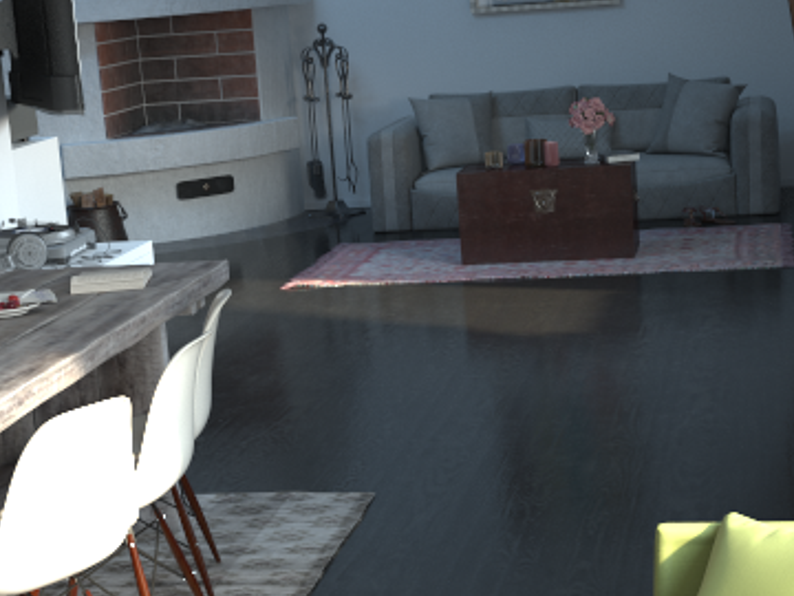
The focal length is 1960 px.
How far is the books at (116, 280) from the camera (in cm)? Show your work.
Endpoints: (69, 282), (151, 275)
True size ≈ 23.0 cm
Size in the image = √((151 − 69)² + (282 − 275)²) = 82 px
Depth = focal length × true size / size in the image = 1960 × 23.0 / 82 = 549.8 cm
